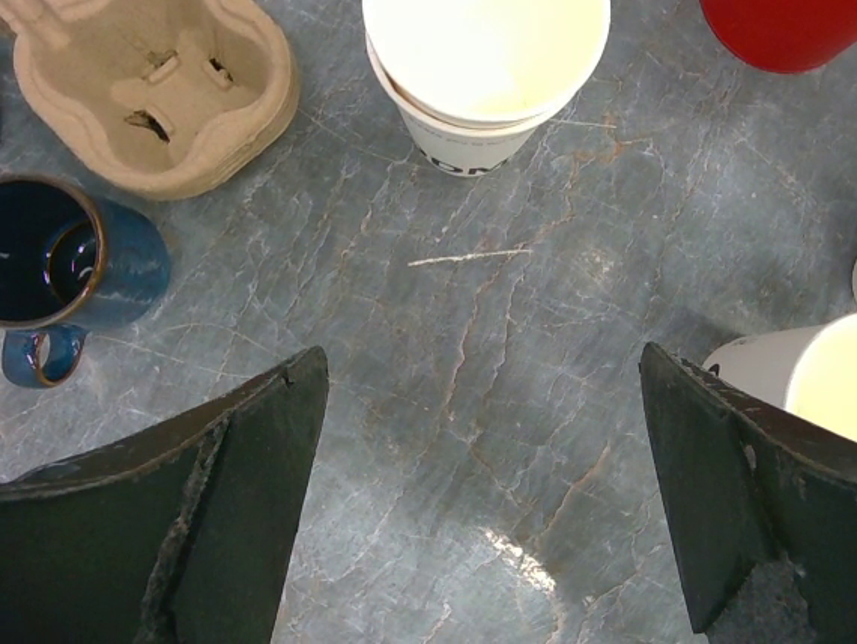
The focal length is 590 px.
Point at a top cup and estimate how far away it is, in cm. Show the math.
Pixel: (489, 15)
Opposite edges: (366, 24), (608, 24)
Apparent span = 608 − 366 = 242 px
Physical span ≈ 8.6 cm
Distance from the camera = focal length × physical span ÷ apparent span = 590 × 8.6 ÷ 242 = 21.0 cm
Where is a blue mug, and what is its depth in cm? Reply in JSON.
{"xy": [115, 274], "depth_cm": 24.6}
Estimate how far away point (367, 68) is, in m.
0.33
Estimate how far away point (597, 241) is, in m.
0.34
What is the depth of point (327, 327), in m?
0.32
